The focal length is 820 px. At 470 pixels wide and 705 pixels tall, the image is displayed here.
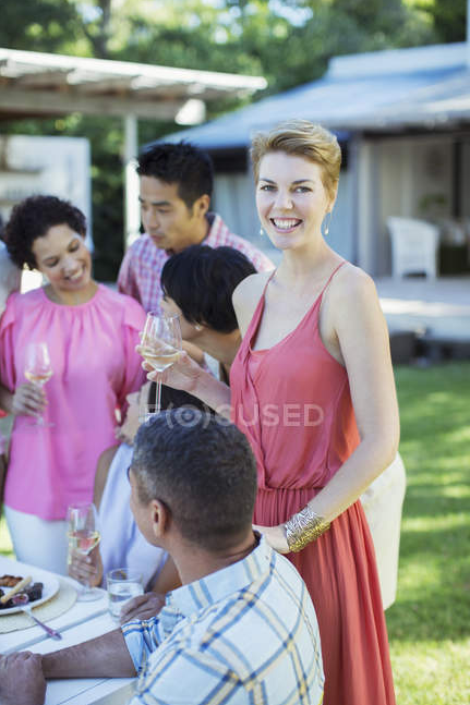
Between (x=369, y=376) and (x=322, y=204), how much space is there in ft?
1.66

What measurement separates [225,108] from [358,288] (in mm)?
22310

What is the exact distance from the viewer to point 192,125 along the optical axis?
23.2 metres

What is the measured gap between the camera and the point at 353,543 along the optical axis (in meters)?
2.23

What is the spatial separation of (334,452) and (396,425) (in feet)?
0.68

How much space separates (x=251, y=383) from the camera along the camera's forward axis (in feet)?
7.42

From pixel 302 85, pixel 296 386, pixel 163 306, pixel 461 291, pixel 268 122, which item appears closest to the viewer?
pixel 296 386

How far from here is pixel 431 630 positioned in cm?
390

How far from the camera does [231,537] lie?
63.9 inches

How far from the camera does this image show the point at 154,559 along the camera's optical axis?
2.81 metres

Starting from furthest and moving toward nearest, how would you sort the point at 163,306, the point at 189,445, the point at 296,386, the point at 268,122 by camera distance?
1. the point at 268,122
2. the point at 163,306
3. the point at 296,386
4. the point at 189,445

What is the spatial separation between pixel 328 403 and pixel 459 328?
860 centimetres

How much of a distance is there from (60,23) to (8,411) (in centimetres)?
1878

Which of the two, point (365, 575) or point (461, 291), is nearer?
point (365, 575)

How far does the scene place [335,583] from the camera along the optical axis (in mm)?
2184

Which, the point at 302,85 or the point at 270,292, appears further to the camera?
the point at 302,85

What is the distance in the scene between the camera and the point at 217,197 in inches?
810

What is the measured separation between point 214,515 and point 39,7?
66.4ft

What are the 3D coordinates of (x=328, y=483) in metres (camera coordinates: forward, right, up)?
(2.06, 0.24, -0.33)

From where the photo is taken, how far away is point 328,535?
2194 mm

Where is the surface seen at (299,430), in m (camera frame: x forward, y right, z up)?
(2.19, 0.17, -0.21)

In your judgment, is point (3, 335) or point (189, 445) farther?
point (3, 335)

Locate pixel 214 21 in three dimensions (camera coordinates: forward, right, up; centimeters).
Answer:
(2606, -66, 1054)
